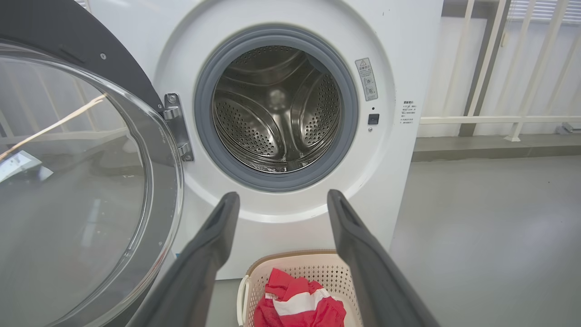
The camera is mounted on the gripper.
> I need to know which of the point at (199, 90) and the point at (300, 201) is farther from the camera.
The point at (300, 201)
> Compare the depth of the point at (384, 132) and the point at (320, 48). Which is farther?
The point at (384, 132)
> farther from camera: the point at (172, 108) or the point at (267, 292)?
The point at (267, 292)
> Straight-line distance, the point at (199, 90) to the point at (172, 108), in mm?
~59 millimetres
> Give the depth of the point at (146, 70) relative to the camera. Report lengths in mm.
~368 millimetres
